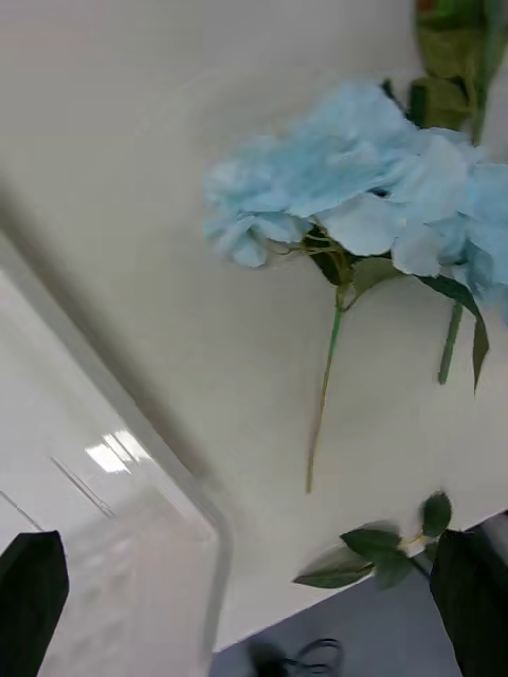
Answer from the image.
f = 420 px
- Roughly how far is the point at (401, 463) from the point at (222, 510) in the actual scene?
A: 6.8 centimetres B: 10.3 centimetres C: 15.7 centimetres D: 23.7 centimetres
- C
- Depth estimate for the point at (401, 463), please.
A: 8.4 centimetres B: 17.2 centimetres C: 35.4 centimetres
- C
- Could you check which is nearer to the camera, the point at (478, 197) or the point at (40, 481)?
A: the point at (40, 481) B: the point at (478, 197)
- B
- How far from the camera would you say the point at (228, 619) is?
A: 22.0 centimetres B: 69.1 centimetres C: 39.0 centimetres
- C
- Give me the difference in range between the point at (222, 510) and the point at (245, 258), the first being farther.
A: 3.9 centimetres B: 7.9 centimetres
- B
- How far does the camera sit from the point at (445, 151)?
A: 6.2 centimetres B: 37.8 centimetres C: 11.4 centimetres D: 20.7 centimetres
- D
- How distant is the point at (228, 619) from the point at (40, 481)?
A: 40.2 centimetres B: 22.8 centimetres
- B
